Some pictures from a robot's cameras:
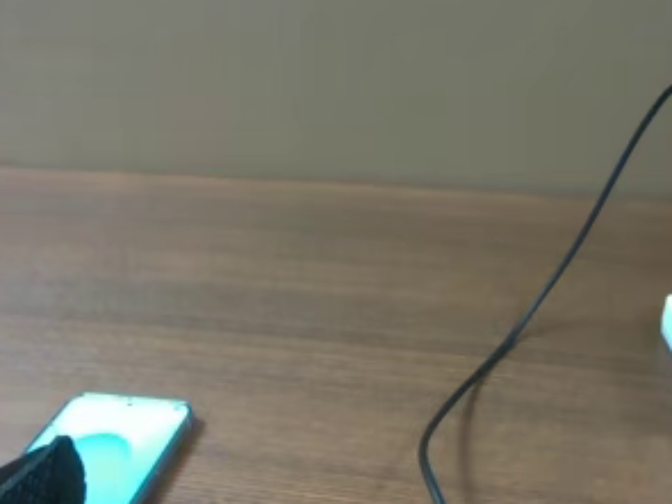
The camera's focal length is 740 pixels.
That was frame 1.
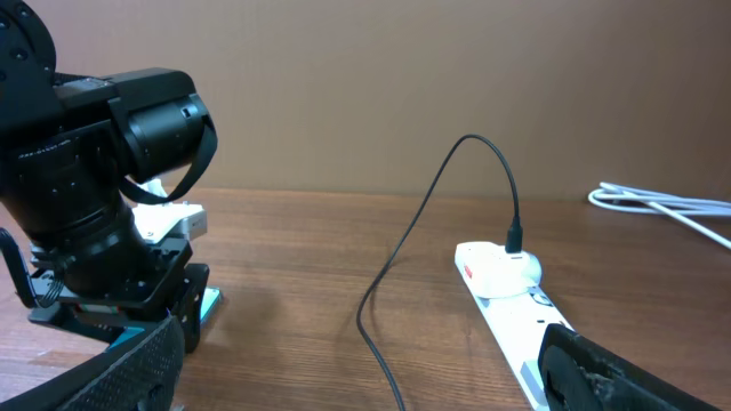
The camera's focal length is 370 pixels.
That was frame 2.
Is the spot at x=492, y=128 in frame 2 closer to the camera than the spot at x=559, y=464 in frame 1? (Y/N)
N.
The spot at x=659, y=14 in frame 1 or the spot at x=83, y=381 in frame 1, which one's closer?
The spot at x=83, y=381 in frame 1.
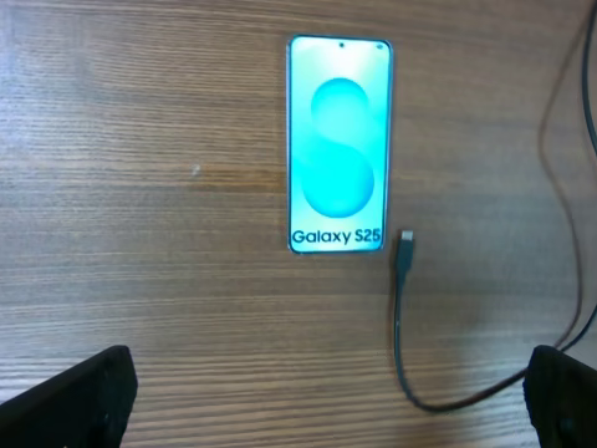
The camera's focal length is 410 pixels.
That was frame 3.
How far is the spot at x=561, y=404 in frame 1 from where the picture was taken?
381mm.
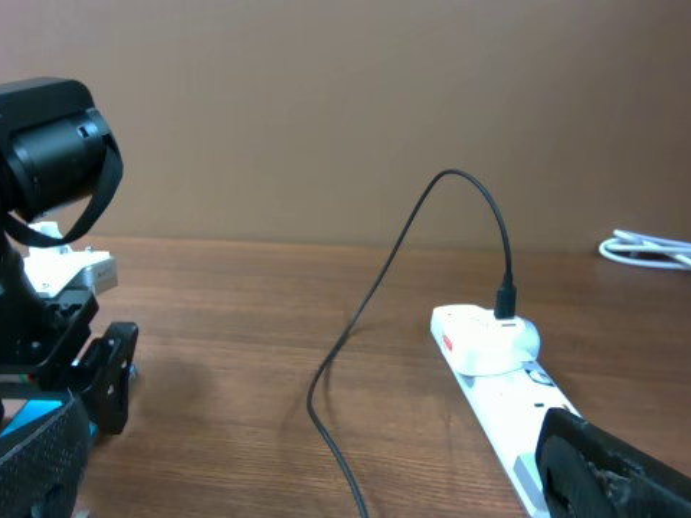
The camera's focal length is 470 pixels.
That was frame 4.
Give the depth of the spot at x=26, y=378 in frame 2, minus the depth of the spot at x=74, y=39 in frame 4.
-238mm.
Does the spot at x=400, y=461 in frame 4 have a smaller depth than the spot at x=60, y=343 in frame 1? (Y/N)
Y.
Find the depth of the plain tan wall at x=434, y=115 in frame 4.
574mm.
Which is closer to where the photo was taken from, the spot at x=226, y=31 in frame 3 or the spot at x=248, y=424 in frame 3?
The spot at x=226, y=31 in frame 3.
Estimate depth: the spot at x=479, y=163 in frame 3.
298mm.
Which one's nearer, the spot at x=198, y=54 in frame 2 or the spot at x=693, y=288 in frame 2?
The spot at x=693, y=288 in frame 2.
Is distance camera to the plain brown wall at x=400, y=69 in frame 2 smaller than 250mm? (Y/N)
N.
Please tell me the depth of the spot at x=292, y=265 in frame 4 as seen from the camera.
582mm.
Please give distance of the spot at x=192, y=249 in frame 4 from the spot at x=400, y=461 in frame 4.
414mm.
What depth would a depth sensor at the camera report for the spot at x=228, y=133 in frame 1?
673mm.
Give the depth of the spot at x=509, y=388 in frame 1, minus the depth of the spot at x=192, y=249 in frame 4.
-221mm.
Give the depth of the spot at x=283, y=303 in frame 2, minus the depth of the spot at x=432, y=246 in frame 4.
-259mm.
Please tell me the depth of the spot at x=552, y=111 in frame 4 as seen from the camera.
570mm.
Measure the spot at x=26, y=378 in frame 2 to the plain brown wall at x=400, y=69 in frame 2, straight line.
546mm.
